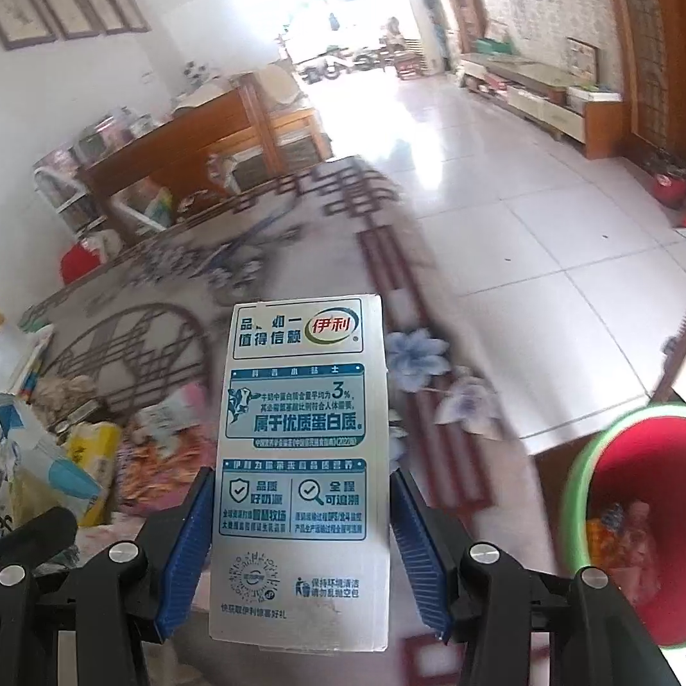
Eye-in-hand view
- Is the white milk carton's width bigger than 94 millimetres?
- No.
